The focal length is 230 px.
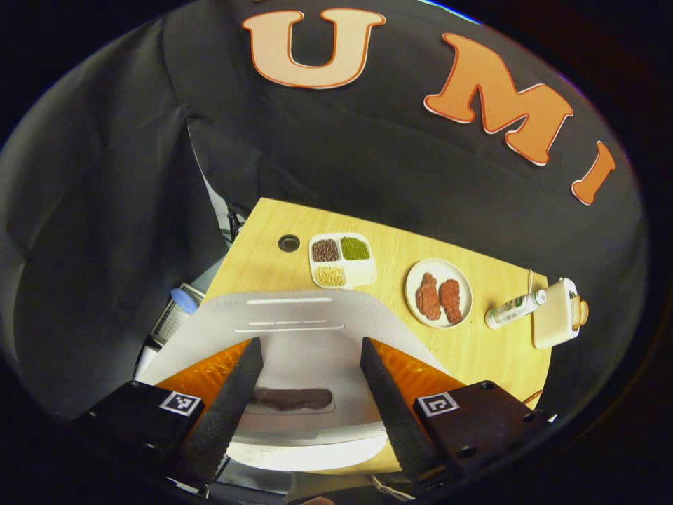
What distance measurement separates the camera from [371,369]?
5.03 inches

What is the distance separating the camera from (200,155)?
67.6cm

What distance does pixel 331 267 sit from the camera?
0.537 metres

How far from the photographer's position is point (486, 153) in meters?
0.383

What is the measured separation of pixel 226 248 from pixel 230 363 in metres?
1.305

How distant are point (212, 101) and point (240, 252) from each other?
574 millimetres

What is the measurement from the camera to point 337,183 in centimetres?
65.1

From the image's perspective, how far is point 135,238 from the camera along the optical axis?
19.95 inches

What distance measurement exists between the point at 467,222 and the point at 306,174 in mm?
518

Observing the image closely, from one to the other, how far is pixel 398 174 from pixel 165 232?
2.717 feet

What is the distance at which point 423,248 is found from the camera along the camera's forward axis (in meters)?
0.625

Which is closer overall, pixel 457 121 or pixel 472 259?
pixel 457 121

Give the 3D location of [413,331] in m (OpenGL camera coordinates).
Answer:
(0.185, -0.208, -0.478)

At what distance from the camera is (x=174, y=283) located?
32.75 inches

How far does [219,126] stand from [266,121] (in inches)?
7.83

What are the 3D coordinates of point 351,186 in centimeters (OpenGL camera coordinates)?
(4.9, 22.4, -64.4)

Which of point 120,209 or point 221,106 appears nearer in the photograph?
point 120,209

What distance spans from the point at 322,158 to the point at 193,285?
99.6 centimetres

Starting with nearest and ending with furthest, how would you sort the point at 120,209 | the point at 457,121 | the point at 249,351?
the point at 249,351, the point at 457,121, the point at 120,209

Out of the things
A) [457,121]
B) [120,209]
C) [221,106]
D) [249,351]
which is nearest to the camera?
[249,351]

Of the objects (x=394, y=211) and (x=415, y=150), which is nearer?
(x=415, y=150)

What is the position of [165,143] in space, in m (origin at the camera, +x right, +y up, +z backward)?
(-0.539, 0.413, -0.488)

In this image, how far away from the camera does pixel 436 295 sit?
51.3cm
